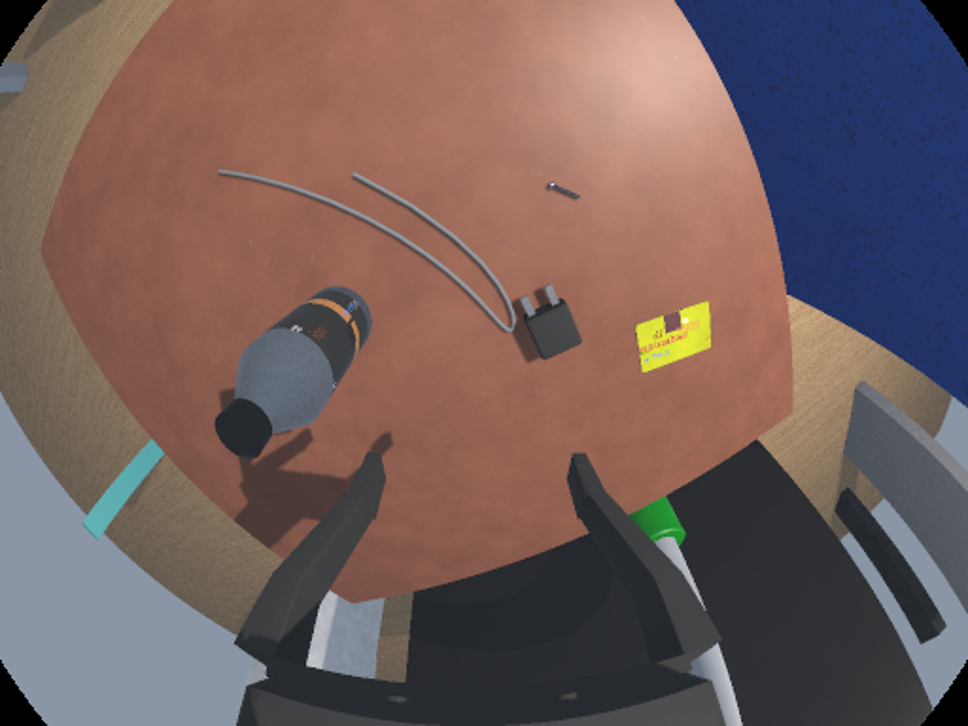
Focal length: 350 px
The fingertips would come level with point (x=560, y=137) after a forward move of 18.6cm.
Aligning the fingers with the bottle, as seen in the wrist camera, takes a vertical move of 1.5cm up.
The card is at a depth of 31.4cm.
